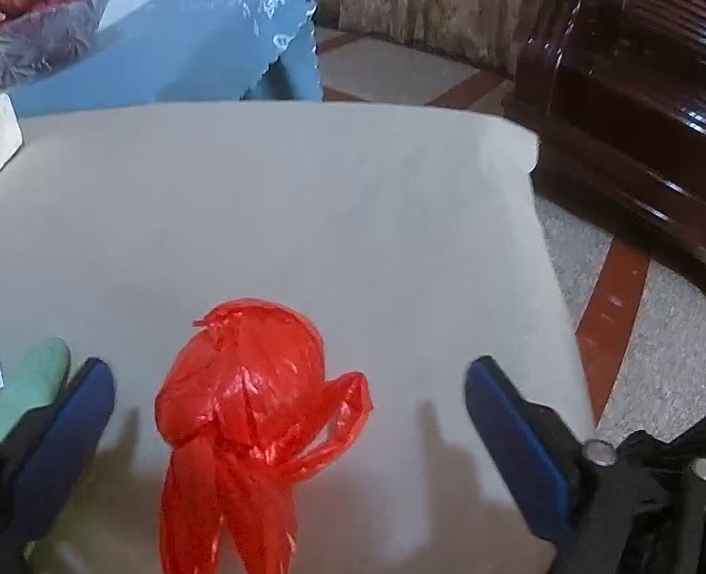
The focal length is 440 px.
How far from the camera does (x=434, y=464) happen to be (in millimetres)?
135

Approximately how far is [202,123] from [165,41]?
0.878 ft

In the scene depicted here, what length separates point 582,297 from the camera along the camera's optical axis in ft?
2.702

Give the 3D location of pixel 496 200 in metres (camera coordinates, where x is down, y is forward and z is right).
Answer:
(-0.045, 0.224, 0.078)

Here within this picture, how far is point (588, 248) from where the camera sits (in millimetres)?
914

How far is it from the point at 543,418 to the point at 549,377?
77 millimetres

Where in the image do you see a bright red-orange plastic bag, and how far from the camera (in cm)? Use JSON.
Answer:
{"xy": [247, 433], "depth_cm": 10.6}

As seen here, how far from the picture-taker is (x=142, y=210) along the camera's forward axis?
21.3 cm

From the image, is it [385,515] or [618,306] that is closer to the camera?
[385,515]

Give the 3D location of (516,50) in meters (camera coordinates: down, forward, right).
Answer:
(-0.922, 1.494, 0.695)

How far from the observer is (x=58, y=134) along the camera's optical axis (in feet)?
0.895

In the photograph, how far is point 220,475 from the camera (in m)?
0.097

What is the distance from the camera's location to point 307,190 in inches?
8.84

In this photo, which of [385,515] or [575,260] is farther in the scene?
[575,260]

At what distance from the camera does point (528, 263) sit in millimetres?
196

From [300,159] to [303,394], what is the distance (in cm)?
16.5

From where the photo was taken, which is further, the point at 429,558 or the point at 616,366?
the point at 616,366

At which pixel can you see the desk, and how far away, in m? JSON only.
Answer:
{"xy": [290, 205], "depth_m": 0.217}

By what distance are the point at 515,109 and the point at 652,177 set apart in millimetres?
372
